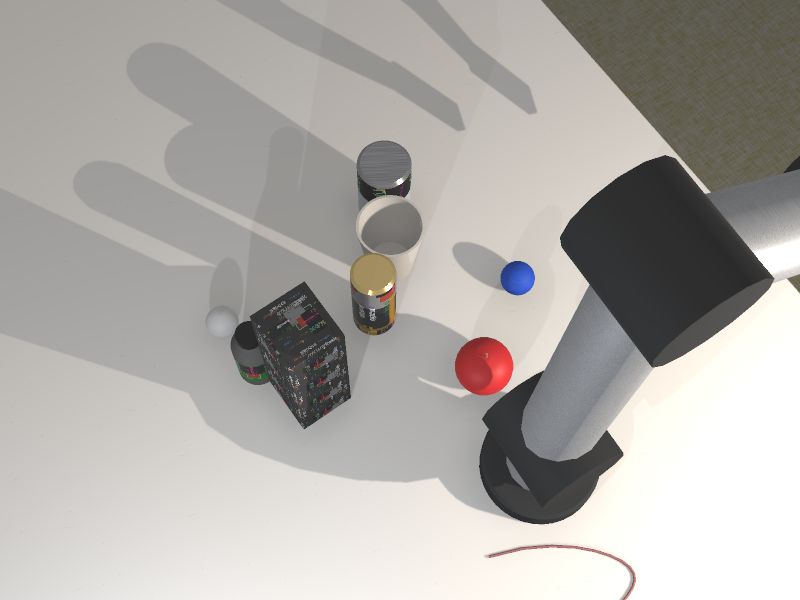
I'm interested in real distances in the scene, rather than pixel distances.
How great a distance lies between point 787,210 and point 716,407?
54.7cm

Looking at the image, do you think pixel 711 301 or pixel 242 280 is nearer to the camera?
pixel 711 301

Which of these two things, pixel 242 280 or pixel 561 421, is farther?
pixel 242 280

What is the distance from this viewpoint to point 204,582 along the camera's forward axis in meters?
1.242

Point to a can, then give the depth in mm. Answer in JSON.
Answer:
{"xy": [383, 171], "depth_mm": 1309}

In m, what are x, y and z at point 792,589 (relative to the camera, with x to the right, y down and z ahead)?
(0.444, 0.328, 1.246)

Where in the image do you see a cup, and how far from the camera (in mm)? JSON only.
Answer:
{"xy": [391, 230], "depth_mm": 1381}

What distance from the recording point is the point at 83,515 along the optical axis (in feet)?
4.167

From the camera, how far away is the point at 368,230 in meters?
1.355

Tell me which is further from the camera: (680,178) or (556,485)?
(556,485)

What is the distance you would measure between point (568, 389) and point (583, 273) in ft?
0.606

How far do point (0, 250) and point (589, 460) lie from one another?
0.787 metres

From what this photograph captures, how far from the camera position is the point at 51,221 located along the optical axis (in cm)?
141.5

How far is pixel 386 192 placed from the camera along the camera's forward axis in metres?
1.314

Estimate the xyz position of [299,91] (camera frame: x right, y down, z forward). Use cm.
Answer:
(-13.6, -28.3, 149.5)

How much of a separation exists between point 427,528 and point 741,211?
1.996 ft

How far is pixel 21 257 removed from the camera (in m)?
1.395

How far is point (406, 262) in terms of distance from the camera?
1.326 meters

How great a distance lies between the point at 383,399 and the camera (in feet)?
4.356
